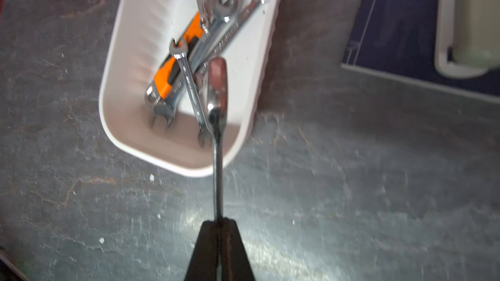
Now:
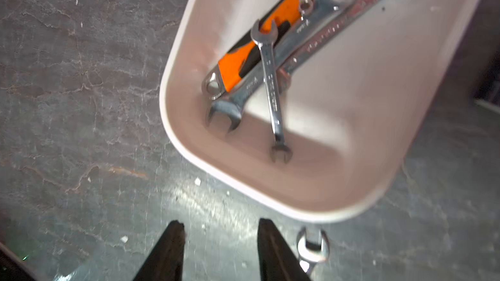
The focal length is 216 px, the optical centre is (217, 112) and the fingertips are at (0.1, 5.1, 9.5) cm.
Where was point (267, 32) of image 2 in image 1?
[180, 46]
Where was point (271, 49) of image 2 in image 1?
[185, 59]
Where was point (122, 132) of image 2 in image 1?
[95, 148]
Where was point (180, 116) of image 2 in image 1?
[123, 123]
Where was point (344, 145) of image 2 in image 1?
[247, 121]
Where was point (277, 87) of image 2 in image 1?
[194, 87]
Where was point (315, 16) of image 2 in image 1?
[213, 28]
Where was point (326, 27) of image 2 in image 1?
[225, 35]
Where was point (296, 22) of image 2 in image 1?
[202, 36]
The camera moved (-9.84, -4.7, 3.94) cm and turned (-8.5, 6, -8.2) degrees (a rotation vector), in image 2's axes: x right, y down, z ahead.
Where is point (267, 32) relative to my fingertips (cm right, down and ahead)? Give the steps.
In image 1: (180, 46)
Lens distortion: small
With the camera's turn undone = (180, 46) rotated by (8.5, -6, 8.2) degrees = (166, 0)
Disparity in x = 166 - 267 = -101 px
Pixels from centre = 166 - 217 = -51 px
Depth = (focal length · move right - pixels from centre · move ahead) / disparity = (216 · (-9.84) - (-51) · 3.94) / (-101) = (-2125.44 - (-200.94)) / (-101) = -1924.5 / (-101) = 19.1 cm
Right of the camera ≈ 4.4 cm
Down from the camera ≈ -6.6 cm
Offset = (right, down, depth) - fingertips = (4.4, -6.6, 19.1) - (0.1, 5.1, 9.5) = (4.3, -11.7, 9.6) cm
Between the fingers? no
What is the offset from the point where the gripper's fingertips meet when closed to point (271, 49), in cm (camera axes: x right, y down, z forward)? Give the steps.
In image 1: (185, 59)
Lens distortion: small
With the camera's turn undone = (185, 59) rotated by (8.5, -6, 8.2) degrees = (170, 16)
Disparity in x = 170 - 271 = -101 px
Pixels from centre = 170 - 217 = -47 px
Depth = (focal length · move right - pixels from centre · move ahead) / disparity = (216 · (-9.84) - (-47) · 3.94) / (-101) = (-2125.44 - (-185.18)) / (-101) = -1940.26 / (-101) = 19.2 cm
Right of the camera ≈ 4.8 cm
Down from the camera ≈ -5.2 cm
Offset = (right, down, depth) - fingertips = (4.8, -5.2, 19.2) - (0.1, 5.1, 9.5) = (4.7, -10.3, 9.7) cm
Between the fingers? no
